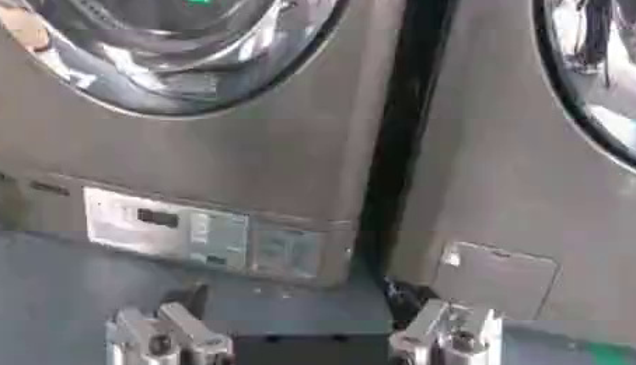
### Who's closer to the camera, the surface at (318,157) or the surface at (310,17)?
the surface at (310,17)

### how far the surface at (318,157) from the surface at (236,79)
~175 mm

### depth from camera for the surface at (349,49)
~653 mm

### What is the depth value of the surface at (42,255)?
~778 mm

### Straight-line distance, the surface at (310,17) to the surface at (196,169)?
~296 mm

